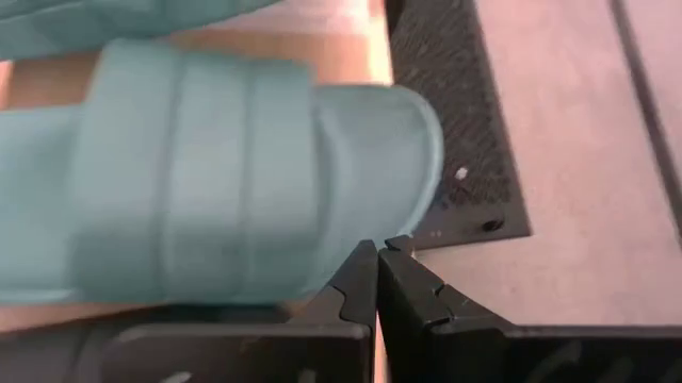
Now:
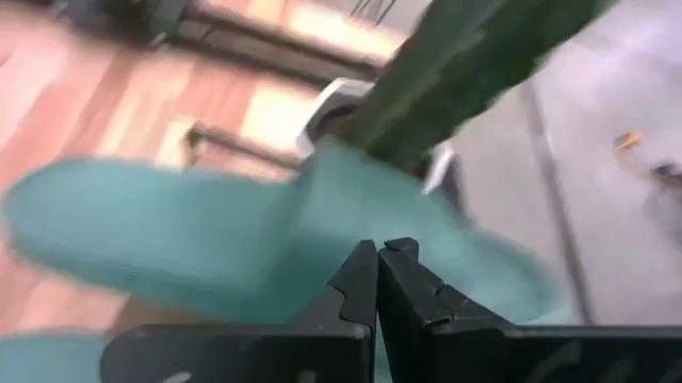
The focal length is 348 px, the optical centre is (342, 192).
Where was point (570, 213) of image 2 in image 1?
[637, 29]
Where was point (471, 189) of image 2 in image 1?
[506, 29]
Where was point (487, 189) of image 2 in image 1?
[526, 25]
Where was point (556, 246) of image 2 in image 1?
[618, 72]
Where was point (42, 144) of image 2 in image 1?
out of view
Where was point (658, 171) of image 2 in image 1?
out of view
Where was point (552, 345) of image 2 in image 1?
on the gripper
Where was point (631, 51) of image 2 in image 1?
out of view
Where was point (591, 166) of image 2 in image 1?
out of view
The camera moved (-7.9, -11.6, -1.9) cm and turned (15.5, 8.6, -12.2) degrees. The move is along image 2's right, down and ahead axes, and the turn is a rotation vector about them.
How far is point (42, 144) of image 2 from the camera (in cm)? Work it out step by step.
Same point in image 1: out of view, so can't triangulate
Depth ≈ 34.9 cm
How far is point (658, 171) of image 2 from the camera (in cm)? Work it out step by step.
Same point in image 1: out of view, so can't triangulate
Depth ≈ 228.5 cm
